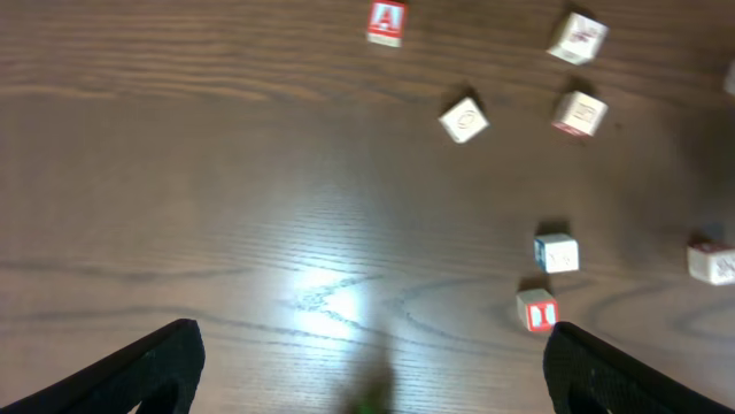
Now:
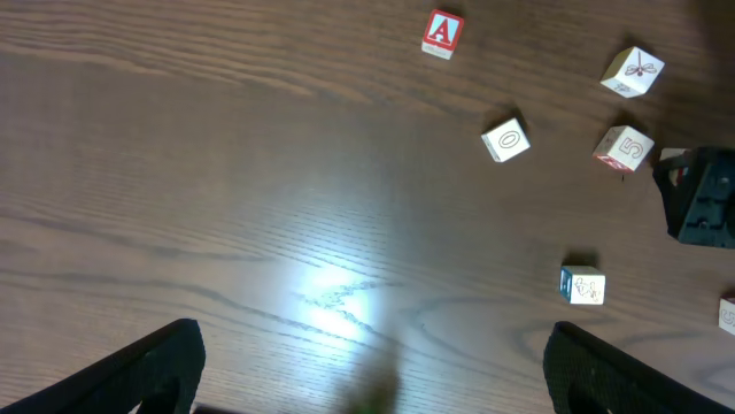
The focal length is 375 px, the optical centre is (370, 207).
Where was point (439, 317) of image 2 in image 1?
[423, 304]
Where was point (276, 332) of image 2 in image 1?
[264, 342]
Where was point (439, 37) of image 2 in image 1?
[384, 26]
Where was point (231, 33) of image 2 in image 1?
[175, 47]
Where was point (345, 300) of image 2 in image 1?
[328, 300]
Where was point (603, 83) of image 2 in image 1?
[551, 52]
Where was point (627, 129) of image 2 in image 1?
[578, 95]
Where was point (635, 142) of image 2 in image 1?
[588, 106]
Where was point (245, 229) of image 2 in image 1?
[217, 243]
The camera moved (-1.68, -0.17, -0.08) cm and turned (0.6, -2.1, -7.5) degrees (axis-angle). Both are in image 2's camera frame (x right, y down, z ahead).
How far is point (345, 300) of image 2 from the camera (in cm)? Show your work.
Same point in image 1: (328, 300)
Lens distortion: small
Without the rotation = (328, 300) rotated by (-0.6, 2.1, 7.5) degrees = (330, 298)
Parallax in x = 330 - 345 = -15 px
Pixels from centre = 330 - 370 = -40 px
Depth = (focal length * move right - pixels from centre * move ahead) / parallax = (375 * (-1.68) - (-40) * (-0.08)) / (-15) = (-630 - 3.2) / (-15) = -633.2 / (-15) = 42.2 cm
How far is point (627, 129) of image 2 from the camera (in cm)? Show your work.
Same point in image 1: (578, 95)
Lens distortion: small
Without the rotation = (578, 95) rotated by (-0.6, 2.1, 7.5) degrees = (609, 126)
Parallax in x = 609 - 627 = -18 px
Pixels from centre = 609 - 370 = 239 px
Depth = (focal length * move right - pixels from centre * move ahead) / parallax = (375 * (-1.68) - 239 * (-0.08)) / (-18) = (-630 - (-19.12)) / (-18) = -610.88 / (-18) = 33.9 cm
